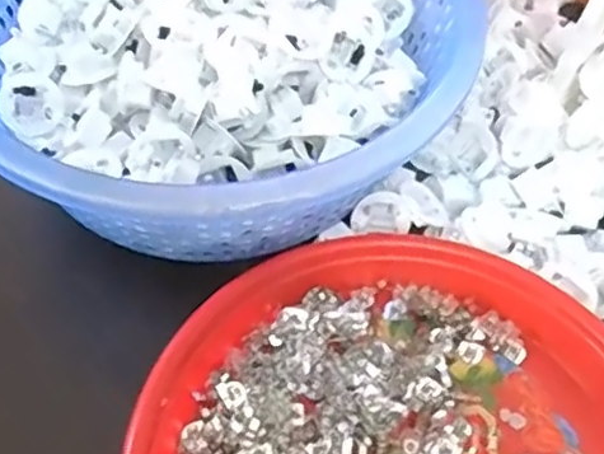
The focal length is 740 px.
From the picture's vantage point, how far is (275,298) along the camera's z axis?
38.0 cm

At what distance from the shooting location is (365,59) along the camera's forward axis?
406 mm

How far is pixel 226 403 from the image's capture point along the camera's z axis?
355 millimetres

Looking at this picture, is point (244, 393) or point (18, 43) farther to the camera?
point (18, 43)

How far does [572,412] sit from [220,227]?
0.630ft

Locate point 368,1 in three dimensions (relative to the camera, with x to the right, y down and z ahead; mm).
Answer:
(37, -129, 421)

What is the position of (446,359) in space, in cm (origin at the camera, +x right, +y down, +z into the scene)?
(7.2, 6.6, 37.6)

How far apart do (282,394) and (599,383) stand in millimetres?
154

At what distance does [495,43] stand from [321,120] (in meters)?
0.17

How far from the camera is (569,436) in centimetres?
35.8

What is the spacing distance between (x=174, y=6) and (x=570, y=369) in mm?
276

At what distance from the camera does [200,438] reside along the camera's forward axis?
345 mm

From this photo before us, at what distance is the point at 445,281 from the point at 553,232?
69 mm

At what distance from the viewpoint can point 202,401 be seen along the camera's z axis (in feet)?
1.16

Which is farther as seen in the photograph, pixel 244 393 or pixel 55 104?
pixel 55 104

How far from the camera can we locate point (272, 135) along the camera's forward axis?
1.276ft

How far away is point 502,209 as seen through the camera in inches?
16.30

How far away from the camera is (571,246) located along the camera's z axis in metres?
0.40

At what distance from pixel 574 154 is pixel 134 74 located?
248 mm

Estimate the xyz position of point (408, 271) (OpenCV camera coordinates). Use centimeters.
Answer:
(5.6, 2.3, 39.4)
